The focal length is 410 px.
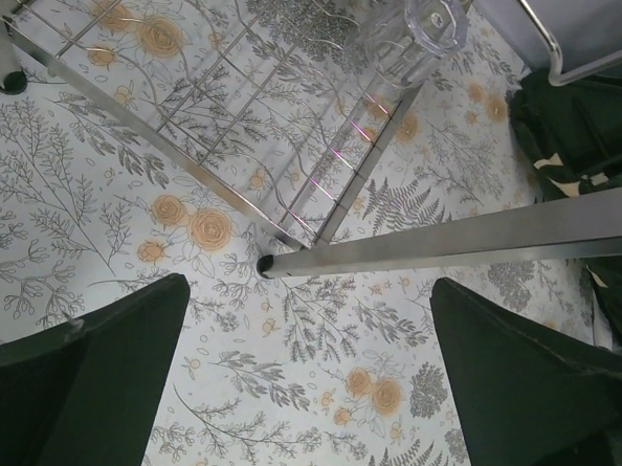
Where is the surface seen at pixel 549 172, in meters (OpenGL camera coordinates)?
(0.311, 0.079, -0.524)

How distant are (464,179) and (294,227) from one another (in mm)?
250

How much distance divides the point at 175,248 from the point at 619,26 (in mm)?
622

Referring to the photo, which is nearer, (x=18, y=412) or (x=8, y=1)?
(x=18, y=412)

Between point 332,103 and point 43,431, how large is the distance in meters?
0.418

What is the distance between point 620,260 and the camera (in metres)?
0.491

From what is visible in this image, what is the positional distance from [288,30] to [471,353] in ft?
1.341

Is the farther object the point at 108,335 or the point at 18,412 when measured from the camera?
the point at 108,335

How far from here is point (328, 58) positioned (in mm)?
448

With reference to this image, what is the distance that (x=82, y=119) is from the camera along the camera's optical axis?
1.103 ft

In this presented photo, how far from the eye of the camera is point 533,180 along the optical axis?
586mm

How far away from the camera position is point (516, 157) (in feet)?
1.884

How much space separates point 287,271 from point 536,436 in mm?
265

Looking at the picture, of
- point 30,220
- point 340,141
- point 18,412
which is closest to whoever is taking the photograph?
point 18,412

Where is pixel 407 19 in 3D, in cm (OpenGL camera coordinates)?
(7.8, 17.3, -32.6)

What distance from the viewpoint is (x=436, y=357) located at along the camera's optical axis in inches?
18.81

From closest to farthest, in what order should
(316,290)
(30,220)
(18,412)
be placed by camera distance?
1. (18,412)
2. (30,220)
3. (316,290)

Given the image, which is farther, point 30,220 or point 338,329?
point 338,329

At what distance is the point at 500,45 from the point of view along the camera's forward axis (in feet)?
1.903

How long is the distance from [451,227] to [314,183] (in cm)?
26.3

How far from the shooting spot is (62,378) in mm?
79

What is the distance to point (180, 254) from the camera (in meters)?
0.361

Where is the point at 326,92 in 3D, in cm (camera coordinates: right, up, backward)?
(1.7, 15.3, -44.3)
